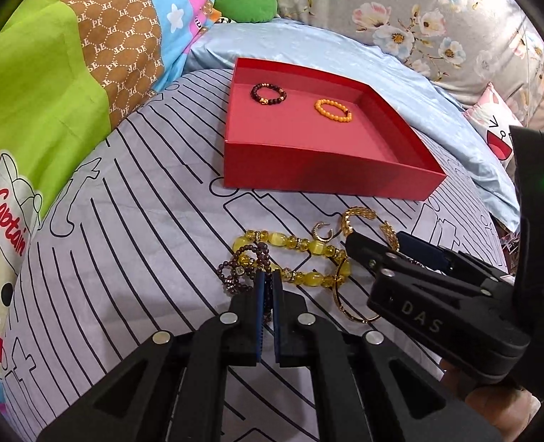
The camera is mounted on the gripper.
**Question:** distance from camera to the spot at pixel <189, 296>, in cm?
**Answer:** 13.1 cm

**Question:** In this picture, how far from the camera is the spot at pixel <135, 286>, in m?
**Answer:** 0.124 m

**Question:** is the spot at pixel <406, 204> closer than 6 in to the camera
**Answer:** No

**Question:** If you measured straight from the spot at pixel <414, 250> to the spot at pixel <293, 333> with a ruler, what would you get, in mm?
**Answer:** 144 mm

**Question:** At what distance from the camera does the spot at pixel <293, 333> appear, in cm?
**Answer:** 7.2 cm

